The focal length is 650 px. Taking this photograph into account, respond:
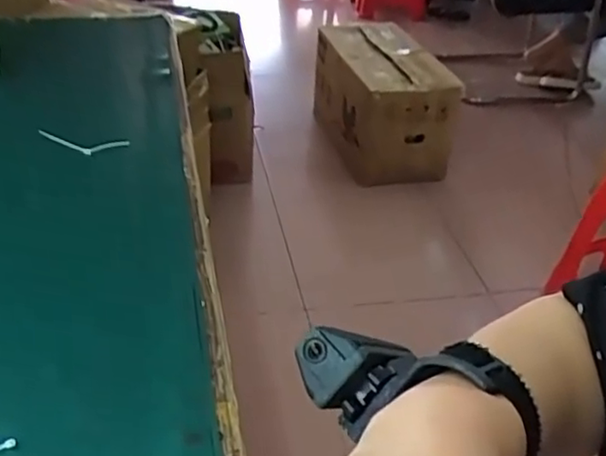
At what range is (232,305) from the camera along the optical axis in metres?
1.561

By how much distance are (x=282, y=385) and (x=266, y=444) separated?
14.9cm

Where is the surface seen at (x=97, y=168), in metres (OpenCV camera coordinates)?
(-0.195, -0.056, 0.612)

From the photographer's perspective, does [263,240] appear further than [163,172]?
Yes

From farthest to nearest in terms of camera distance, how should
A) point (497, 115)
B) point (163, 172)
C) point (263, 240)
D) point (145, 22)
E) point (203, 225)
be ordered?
1. point (497, 115)
2. point (263, 240)
3. point (145, 22)
4. point (163, 172)
5. point (203, 225)

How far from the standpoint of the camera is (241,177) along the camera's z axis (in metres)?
2.112

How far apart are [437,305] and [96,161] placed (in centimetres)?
120.0

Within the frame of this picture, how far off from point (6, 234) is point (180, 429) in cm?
25.2

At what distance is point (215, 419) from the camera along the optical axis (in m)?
0.380

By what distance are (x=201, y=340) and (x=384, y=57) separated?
5.930 feet

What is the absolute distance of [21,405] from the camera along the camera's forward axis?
382 millimetres

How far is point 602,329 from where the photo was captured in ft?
1.065

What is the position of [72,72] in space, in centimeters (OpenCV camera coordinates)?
(-27.5, -18.5, 76.9)

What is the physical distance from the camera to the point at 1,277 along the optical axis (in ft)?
1.579

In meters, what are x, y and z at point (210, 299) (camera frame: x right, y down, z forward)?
(-0.067, 0.052, 0.466)

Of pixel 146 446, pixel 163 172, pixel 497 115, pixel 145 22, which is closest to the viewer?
pixel 146 446

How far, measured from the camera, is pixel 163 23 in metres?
0.906

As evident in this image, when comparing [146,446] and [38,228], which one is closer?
[146,446]

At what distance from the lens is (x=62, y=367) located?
0.410 meters

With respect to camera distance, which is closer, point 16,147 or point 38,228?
point 38,228

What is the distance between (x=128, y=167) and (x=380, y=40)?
1.676 meters

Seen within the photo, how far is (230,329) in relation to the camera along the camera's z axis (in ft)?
5.086

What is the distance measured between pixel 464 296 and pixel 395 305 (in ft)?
0.617
